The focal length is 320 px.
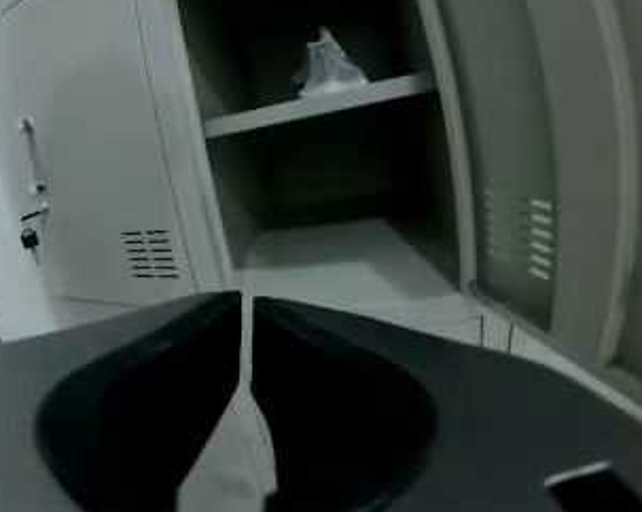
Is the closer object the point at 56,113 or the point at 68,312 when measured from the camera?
the point at 56,113

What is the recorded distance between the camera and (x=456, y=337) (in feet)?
1.148

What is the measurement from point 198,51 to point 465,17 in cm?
34.7

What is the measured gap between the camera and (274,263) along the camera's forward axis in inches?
18.64

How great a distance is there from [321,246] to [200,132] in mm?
260

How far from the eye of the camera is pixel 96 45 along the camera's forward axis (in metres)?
0.246

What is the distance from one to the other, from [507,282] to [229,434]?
16.37 inches

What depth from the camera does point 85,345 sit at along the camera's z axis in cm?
6.5

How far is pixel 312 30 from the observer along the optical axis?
0.545m

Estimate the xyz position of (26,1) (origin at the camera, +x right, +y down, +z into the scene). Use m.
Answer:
(-0.395, -0.314, 0.219)

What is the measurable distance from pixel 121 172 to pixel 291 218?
1.250 feet

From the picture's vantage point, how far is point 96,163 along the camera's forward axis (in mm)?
310

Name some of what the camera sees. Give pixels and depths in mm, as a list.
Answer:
- shelf (278, 117): 317 mm

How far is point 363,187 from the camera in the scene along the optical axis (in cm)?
69.9

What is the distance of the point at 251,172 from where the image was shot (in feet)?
1.815

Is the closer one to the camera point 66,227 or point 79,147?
point 79,147

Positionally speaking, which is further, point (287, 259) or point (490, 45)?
point (287, 259)

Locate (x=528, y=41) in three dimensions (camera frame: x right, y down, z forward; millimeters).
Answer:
(141, -122, 162)
